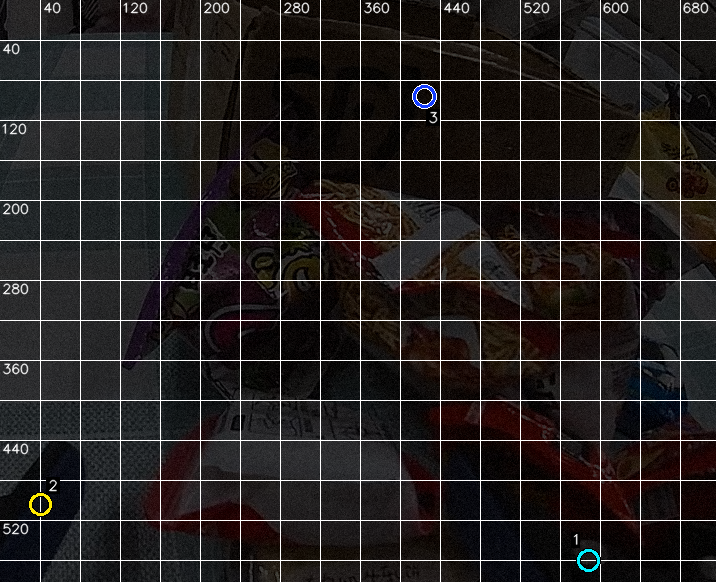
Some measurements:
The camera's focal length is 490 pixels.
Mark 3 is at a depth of 21.7 cm.
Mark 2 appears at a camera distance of 7.5 cm.
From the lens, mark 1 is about 6.9 cm away.
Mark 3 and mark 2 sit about 21.6 cm from each other.
